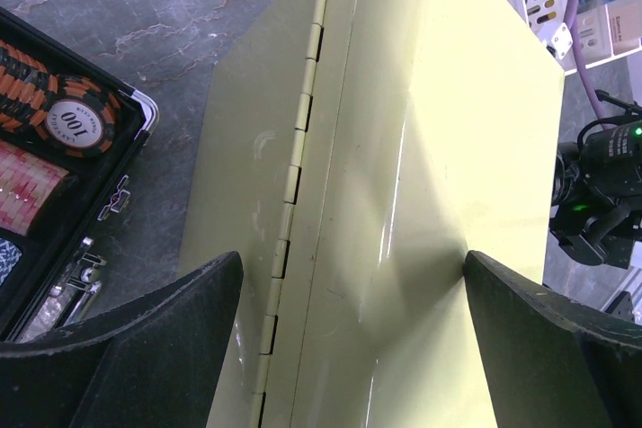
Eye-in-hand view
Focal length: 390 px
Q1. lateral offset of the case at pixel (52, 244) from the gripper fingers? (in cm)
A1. It comes to 15.6 cm to the left.

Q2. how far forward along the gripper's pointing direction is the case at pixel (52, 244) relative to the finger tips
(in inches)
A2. That'd be 1.4 in.

